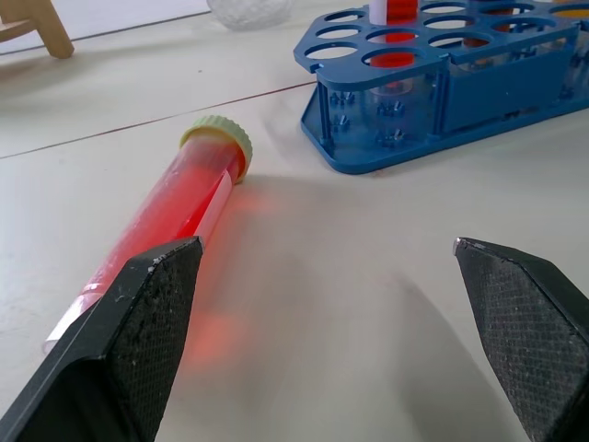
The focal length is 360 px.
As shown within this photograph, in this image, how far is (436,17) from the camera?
8.02 inches

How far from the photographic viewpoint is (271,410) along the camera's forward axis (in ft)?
0.31

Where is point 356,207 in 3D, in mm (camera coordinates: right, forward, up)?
(27, 155, 6)

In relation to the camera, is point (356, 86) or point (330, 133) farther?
point (330, 133)

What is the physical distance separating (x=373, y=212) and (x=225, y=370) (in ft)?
0.28

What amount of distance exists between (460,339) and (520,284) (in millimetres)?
39

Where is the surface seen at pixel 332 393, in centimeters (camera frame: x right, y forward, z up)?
(1.1, 9.7, -4.6)

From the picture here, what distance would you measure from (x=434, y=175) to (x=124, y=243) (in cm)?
13.1

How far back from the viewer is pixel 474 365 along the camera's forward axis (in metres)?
0.10

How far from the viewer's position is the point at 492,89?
6.56 inches

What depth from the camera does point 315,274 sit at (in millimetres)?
130

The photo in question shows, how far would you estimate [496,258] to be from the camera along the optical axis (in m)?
0.08

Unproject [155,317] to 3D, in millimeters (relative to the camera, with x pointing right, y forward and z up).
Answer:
(-26, 70, -18)

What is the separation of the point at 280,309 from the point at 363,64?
114 mm

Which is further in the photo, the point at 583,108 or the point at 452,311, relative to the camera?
the point at 583,108

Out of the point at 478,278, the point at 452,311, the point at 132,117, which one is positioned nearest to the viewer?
the point at 478,278

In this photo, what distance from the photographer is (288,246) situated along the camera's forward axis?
14.3 centimetres

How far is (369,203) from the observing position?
15.6cm

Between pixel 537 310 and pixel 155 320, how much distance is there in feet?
0.23

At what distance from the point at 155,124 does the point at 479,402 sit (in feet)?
0.79

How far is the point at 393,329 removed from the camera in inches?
4.31

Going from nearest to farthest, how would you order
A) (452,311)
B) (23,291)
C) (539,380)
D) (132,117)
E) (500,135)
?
(539,380), (452,311), (23,291), (500,135), (132,117)

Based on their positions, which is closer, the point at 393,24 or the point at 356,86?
the point at 356,86
